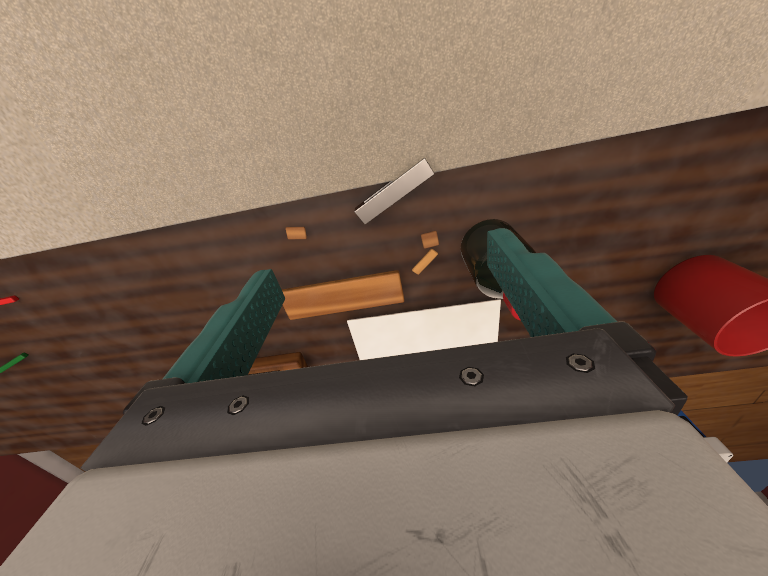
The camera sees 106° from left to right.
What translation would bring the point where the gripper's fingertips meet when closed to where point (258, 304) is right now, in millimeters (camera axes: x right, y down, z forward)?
(-55, 19, -19)

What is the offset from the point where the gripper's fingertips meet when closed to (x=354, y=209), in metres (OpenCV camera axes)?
(-0.032, -0.081, 0.188)

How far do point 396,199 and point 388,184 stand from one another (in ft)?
0.06

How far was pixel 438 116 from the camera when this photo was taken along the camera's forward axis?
0.28m

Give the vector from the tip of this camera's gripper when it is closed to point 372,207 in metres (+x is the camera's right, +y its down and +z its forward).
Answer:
(-0.010, -0.079, 0.172)

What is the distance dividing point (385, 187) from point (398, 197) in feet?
0.06

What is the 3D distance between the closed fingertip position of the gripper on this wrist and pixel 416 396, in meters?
0.10

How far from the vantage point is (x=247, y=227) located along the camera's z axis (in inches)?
13.88

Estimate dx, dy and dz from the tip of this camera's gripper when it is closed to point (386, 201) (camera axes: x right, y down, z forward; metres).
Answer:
(0.005, -0.085, 0.169)

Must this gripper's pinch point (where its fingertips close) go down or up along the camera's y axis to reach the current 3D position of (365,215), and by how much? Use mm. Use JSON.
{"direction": "up", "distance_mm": 72}

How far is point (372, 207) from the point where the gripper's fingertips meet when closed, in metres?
0.19

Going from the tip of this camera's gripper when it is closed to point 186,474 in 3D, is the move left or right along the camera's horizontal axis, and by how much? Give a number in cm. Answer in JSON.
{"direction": "left", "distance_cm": 3.3}

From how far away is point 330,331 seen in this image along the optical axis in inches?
17.58

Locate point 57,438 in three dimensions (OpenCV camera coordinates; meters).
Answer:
(-0.691, 0.318, 0.612)

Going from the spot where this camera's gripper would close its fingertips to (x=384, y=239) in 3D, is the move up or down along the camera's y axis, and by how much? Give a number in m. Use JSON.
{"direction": "up", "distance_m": 0.049}

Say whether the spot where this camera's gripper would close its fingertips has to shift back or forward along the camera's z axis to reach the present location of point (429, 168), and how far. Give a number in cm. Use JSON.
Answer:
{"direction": "forward", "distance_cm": 14.9}

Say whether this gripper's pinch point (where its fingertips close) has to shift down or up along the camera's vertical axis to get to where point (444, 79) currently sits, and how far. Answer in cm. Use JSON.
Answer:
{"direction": "up", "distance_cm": 17.8}

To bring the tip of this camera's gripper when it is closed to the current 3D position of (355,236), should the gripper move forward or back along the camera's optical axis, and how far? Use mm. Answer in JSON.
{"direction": "forward", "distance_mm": 207}

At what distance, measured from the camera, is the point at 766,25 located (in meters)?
0.24

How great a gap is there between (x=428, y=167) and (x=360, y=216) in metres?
0.09
